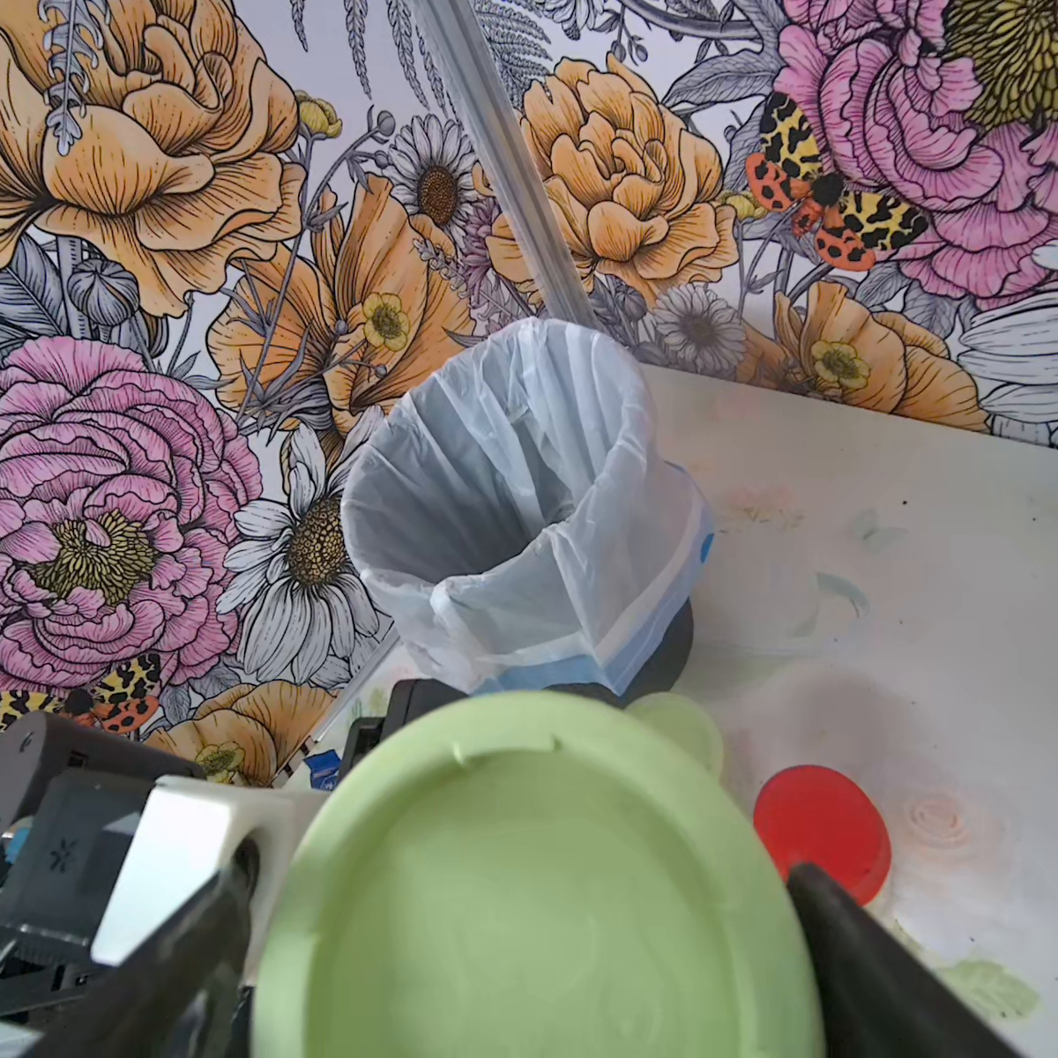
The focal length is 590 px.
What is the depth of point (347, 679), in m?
0.789
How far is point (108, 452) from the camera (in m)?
0.541
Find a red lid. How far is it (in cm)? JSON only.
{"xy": [819, 824], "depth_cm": 33.3}
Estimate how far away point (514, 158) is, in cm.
67.6
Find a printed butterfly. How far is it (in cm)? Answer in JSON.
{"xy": [860, 222], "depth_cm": 49.0}
